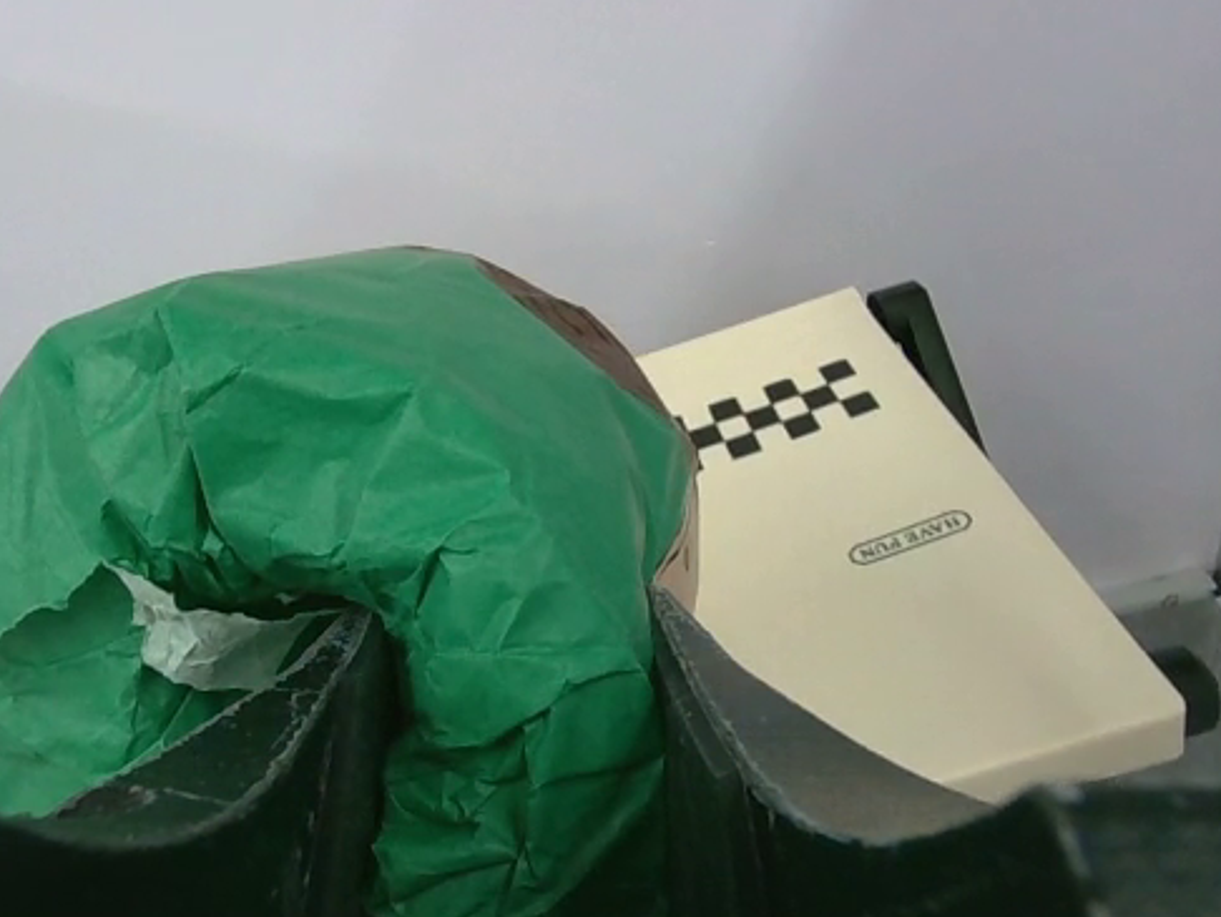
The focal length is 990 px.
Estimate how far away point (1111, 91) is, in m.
0.544
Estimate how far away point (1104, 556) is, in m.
0.778
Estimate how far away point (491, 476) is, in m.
0.107
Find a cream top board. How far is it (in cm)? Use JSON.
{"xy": [913, 596], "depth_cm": 31.4}
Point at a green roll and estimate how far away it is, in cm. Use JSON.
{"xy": [332, 521], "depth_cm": 10.8}
